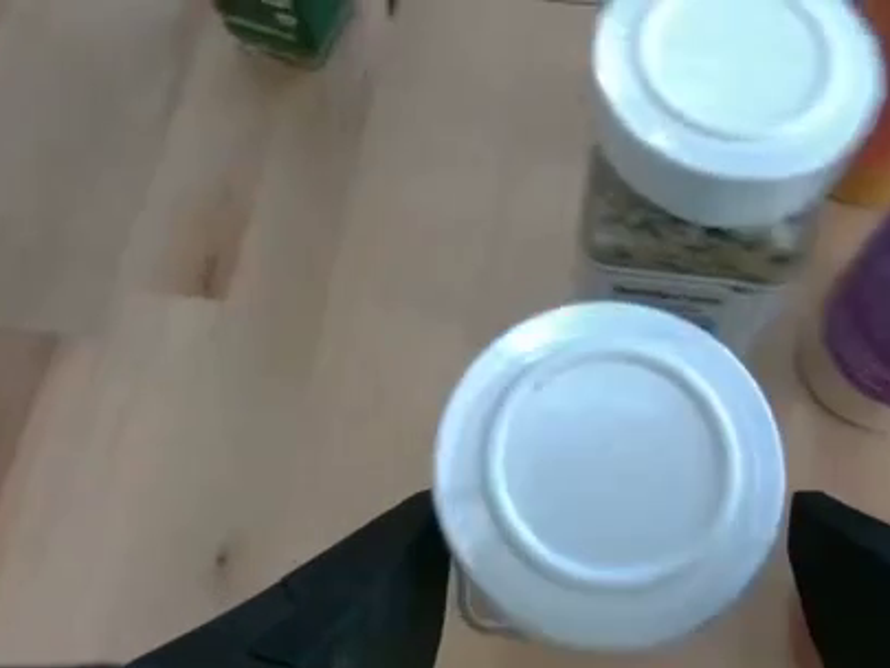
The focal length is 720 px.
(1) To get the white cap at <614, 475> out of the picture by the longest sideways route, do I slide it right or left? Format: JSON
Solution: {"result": "left"}
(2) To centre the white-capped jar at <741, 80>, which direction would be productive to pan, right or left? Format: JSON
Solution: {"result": "right"}
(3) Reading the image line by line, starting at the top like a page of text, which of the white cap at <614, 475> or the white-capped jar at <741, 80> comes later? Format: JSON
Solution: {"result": "the white cap"}
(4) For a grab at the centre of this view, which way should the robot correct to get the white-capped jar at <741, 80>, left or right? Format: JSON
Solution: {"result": "right"}
